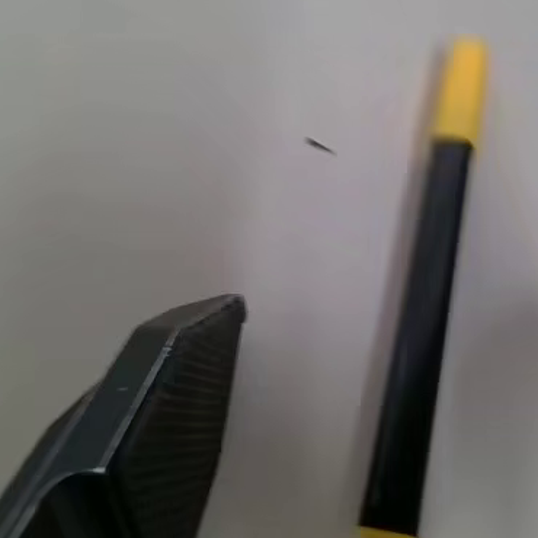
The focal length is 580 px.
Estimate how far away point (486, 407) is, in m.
0.12
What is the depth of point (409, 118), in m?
0.14
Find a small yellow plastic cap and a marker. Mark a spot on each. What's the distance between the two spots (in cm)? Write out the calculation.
Small yellow plastic cap: at (463, 93), depth ≈ 13.3 cm
Marker: at (391, 511), depth ≈ 10.2 cm
Offset across the image ≈ 8.7 cm
Depth offset = 13.3 - 10.2 = 3.1 cm
Total distance = sqrt(offset across the image^2 + depth offset^2) = sqrt(8.7^2 + 3.1^2) = 9.2 cm
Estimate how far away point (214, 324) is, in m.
0.09
